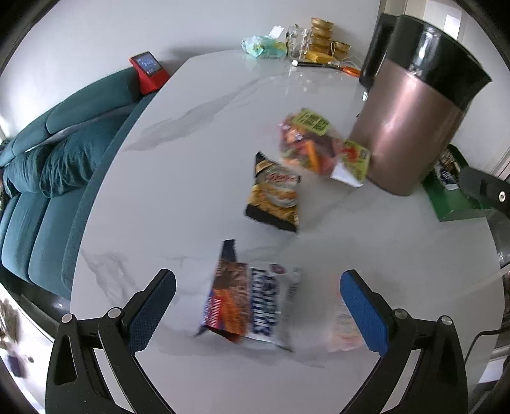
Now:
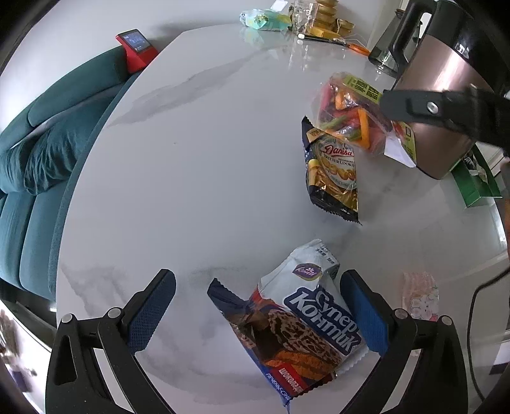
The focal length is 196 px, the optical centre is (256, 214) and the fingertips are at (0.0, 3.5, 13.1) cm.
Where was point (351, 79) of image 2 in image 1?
[304, 114]
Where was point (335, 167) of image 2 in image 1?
[276, 190]
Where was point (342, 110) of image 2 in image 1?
[294, 143]
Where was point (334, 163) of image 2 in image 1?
[276, 187]
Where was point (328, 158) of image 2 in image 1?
[271, 184]
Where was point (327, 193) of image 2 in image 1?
[261, 210]
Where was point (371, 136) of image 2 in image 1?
[320, 162]
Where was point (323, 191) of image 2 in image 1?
[256, 209]
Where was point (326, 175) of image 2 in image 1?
[265, 196]
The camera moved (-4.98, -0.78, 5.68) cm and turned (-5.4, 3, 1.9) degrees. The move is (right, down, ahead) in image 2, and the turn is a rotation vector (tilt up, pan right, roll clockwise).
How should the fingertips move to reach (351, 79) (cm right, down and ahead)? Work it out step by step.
In image 1: (304, 114)
Lens distortion: too large to triangulate
Depth ≈ 14.2 cm
Right of the camera ≈ 9.5 cm
Down from the camera ≈ -13.3 cm
Offset = (right, down, depth) − fingertips = (9.5, -13.3, 14.2) − (0.0, 3.5, 13.1) = (9.5, -16.8, 1.1) cm
If I closed now, would that point be between the fingertips? no
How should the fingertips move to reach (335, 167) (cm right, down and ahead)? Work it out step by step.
In image 1: (276, 190)
Lens distortion: too large to triangulate
Depth ≈ 13.5 cm
Right of the camera ≈ 6.0 cm
Down from the camera ≈ -3.5 cm
Offset = (right, down, depth) − fingertips = (6.0, -3.5, 13.5) − (0.0, 3.5, 13.1) = (6.0, -7.0, 0.4) cm
If I closed now, would that point be between the fingertips? no
